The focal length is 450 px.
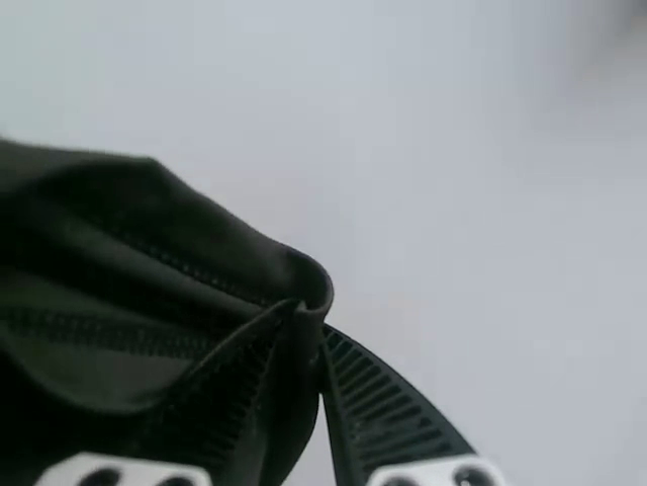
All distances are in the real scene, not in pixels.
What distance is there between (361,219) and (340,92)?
0.275ft

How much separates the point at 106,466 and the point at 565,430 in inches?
14.14

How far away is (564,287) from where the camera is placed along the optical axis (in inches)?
13.14

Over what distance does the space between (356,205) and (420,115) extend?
2.94 inches

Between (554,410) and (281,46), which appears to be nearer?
(281,46)

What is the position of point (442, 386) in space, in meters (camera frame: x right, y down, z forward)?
(0.077, 0.100, 0.322)

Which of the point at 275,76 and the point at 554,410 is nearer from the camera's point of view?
the point at 275,76

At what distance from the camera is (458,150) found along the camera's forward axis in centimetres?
31.4

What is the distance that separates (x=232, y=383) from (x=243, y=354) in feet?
0.033

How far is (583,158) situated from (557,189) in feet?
0.100

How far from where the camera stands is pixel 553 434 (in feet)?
1.115

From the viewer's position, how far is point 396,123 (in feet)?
1.003

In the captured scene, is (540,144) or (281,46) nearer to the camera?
(281,46)

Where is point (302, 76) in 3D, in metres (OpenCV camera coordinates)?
(-0.020, -0.107, 0.294)

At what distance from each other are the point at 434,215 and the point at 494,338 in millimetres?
100

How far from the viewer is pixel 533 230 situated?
1.074 ft

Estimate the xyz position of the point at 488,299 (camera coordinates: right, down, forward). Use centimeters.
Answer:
(11.0, 3.9, 32.4)

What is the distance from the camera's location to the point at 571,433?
34.3 centimetres

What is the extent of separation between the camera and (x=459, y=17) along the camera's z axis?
0.310 metres

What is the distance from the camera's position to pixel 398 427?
89 mm

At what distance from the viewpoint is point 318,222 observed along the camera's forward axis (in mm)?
299
